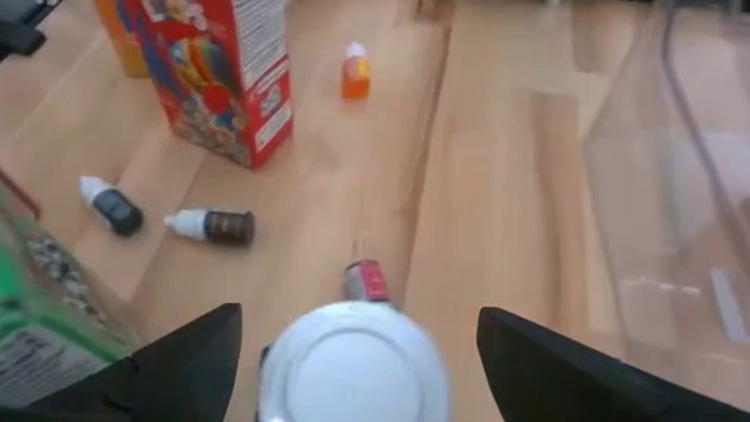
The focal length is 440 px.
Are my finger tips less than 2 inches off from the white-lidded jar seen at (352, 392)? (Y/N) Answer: Y.
